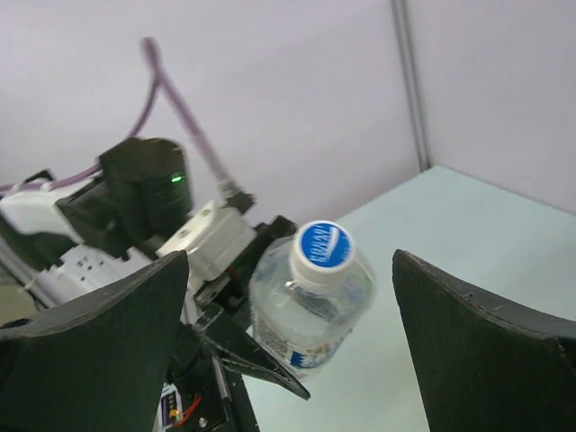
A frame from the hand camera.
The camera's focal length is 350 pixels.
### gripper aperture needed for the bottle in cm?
approximately 6.7 cm

